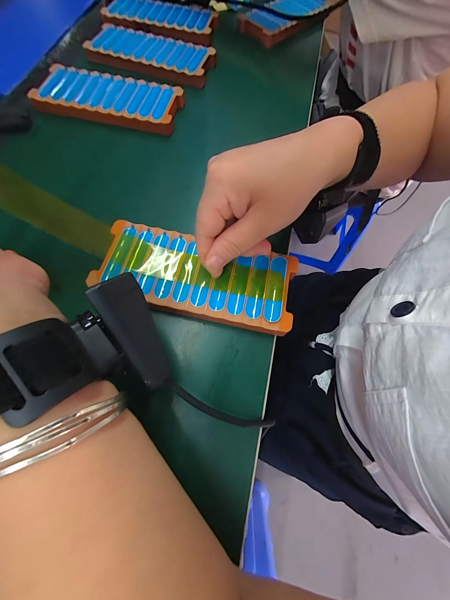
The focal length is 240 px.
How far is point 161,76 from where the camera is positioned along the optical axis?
1.094ft

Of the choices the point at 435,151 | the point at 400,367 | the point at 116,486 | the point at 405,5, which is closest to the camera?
the point at 116,486

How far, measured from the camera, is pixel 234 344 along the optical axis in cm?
20.3

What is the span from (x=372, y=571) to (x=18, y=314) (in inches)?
41.04

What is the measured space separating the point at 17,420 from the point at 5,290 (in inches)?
2.20

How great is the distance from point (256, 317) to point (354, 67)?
1.693 feet

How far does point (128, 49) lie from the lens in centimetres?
32.5

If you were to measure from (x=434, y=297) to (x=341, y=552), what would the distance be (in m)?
0.93

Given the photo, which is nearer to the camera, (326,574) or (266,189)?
(266,189)

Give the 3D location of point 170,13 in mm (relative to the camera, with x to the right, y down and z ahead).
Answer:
(-85, -444, 369)

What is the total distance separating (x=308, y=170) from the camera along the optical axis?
15.6 centimetres

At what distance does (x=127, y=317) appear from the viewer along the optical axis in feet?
0.47

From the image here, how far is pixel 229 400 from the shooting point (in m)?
0.19

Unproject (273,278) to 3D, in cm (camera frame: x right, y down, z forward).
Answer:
(4.3, -1.9, 21.0)

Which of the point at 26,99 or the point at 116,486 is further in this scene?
the point at 26,99

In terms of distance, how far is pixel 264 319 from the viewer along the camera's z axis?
197 mm

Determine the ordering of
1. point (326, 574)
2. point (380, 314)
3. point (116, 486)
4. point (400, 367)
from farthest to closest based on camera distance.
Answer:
1. point (326, 574)
2. point (380, 314)
3. point (400, 367)
4. point (116, 486)

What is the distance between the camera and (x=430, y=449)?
12.7 cm

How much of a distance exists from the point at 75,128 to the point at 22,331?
31.3 centimetres

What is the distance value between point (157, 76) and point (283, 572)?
111.4cm

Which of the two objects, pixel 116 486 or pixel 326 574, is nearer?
pixel 116 486

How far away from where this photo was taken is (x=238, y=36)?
39.9cm

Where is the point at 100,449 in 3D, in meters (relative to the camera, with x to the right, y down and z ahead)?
(-0.054, 0.064, 0.102)
